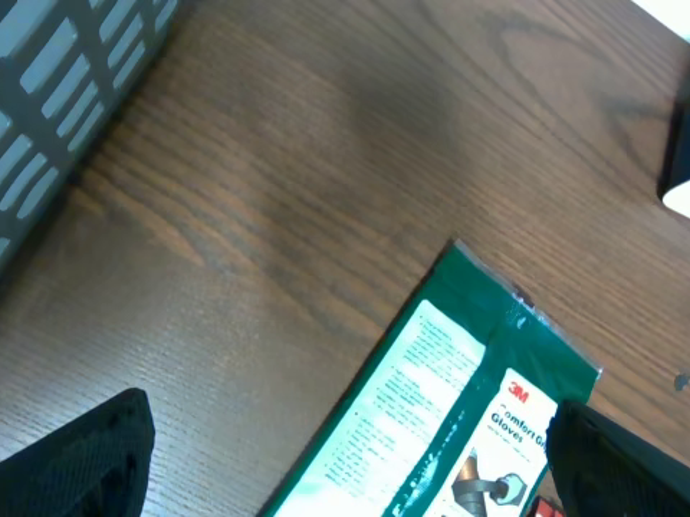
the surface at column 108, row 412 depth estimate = 80mm
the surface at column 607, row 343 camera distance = 326mm
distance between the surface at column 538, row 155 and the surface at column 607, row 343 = 143mm
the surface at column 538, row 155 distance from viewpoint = 333mm
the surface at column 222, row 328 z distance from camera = 265mm
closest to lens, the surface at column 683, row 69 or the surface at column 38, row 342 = the surface at column 38, row 342
